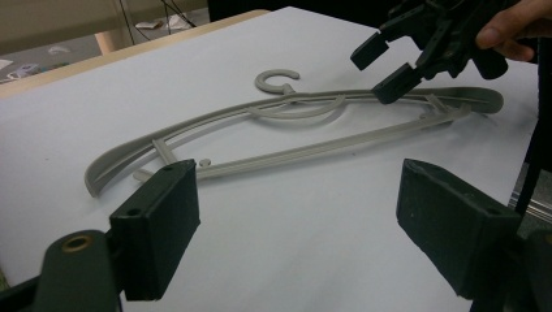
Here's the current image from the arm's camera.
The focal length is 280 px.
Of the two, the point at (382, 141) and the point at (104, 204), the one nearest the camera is the point at (104, 204).
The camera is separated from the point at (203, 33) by 57.1 centimeters.
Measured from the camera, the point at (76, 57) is 192.4 centimeters away.
